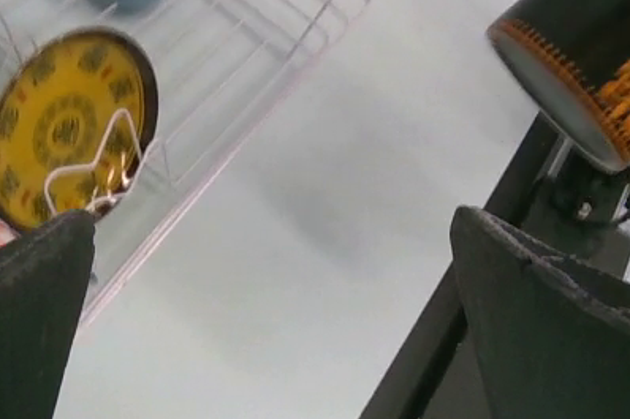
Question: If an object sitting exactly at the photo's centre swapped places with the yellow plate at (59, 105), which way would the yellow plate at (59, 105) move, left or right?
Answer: Right

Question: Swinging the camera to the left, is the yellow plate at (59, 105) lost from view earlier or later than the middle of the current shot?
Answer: Later

